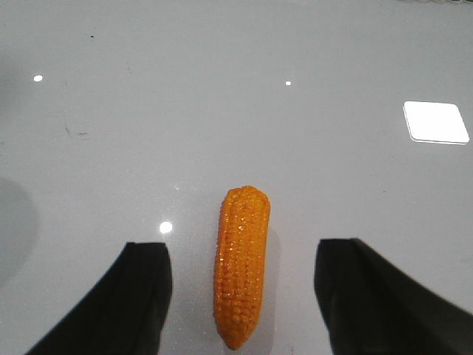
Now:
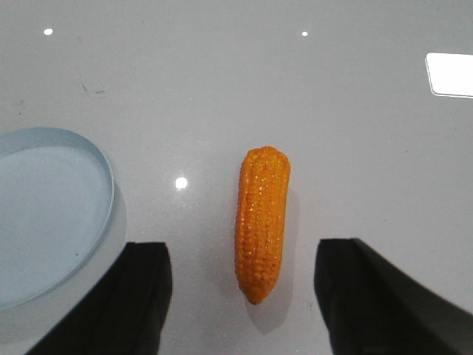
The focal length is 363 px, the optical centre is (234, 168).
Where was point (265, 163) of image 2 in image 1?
[245, 202]
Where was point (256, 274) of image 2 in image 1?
[234, 316]
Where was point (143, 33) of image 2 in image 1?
[130, 80]
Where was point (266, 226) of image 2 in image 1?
[245, 266]
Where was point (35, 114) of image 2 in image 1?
[16, 155]
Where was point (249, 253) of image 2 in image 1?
[228, 294]
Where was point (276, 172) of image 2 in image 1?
[256, 211]
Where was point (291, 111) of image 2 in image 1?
[271, 153]
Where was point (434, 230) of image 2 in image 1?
[415, 270]
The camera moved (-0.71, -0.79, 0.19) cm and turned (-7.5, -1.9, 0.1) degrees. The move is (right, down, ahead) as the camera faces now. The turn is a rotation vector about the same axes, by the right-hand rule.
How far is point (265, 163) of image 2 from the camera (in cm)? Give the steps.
Same point in image 1: (245, 202)
Lens distortion: small
Without the rotation = (245, 202) rotated by (7.5, 1.9, -0.1) degrees = (257, 154)
Shift in y = 154 - 163 = -9 px, too small to triangulate
Depth by eye ≈ 32.0 cm
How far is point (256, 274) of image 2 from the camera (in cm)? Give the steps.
Same point in image 1: (234, 316)
Lens distortion: small
Without the rotation = (234, 316) rotated by (7.5, 1.9, -0.1) degrees = (246, 263)
Shift in y = 263 - 274 = -11 px
Pixels from centre = 263 - 168 = 95 px
Depth = (focal length × move down - pixels from centre × move ahead) / shift = (363 × (-0.79) - 95 × 0.19) / (-11) = (-286.77 - 18.05) / (-11) = -304.82 / (-11) = 27.7 cm
